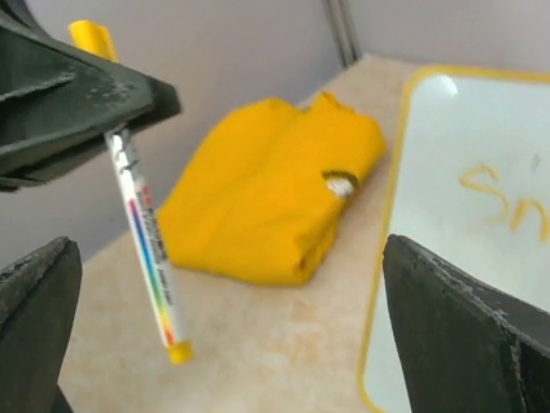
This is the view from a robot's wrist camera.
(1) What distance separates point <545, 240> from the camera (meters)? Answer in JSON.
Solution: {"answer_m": 0.369}
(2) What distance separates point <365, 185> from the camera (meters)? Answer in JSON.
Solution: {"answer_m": 0.727}
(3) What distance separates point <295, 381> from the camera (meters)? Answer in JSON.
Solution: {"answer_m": 0.544}
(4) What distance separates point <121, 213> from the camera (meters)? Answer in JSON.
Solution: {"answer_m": 0.860}
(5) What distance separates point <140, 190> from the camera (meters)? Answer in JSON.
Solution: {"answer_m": 0.218}
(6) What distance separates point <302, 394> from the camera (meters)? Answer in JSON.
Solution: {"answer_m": 0.531}
